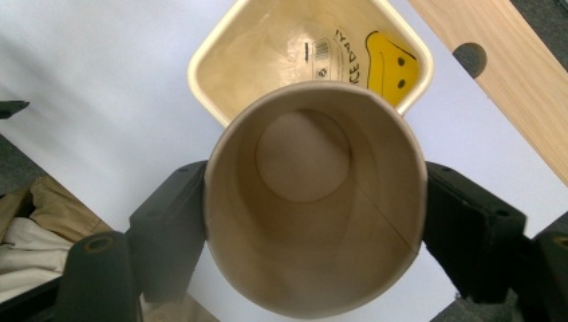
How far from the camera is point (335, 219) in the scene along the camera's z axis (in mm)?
156

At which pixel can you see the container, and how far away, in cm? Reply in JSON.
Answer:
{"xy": [268, 61], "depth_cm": 36.4}

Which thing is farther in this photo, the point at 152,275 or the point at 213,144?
the point at 213,144

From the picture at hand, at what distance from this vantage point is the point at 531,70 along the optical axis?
1.282 feet

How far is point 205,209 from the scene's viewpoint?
8.7 centimetres

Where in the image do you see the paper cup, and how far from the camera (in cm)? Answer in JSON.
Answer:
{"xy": [315, 201], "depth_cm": 17.4}

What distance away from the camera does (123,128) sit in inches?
15.42

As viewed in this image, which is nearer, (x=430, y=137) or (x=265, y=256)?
(x=265, y=256)

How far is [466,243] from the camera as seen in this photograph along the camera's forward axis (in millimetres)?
74

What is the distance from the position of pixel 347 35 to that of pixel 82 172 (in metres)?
0.392

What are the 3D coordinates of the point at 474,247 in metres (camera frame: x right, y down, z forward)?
(0.047, 0.021, 0.071)

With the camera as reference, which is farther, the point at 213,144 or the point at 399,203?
the point at 213,144

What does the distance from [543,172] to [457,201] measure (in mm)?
442

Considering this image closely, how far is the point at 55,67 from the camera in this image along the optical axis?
37.9cm

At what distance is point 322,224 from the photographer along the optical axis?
15.8 cm

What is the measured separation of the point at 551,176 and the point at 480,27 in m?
0.224

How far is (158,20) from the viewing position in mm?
364

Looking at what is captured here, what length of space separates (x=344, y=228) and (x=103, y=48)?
39.1 centimetres

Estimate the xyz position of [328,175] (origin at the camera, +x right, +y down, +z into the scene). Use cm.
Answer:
(2.7, 0.8, 17.1)
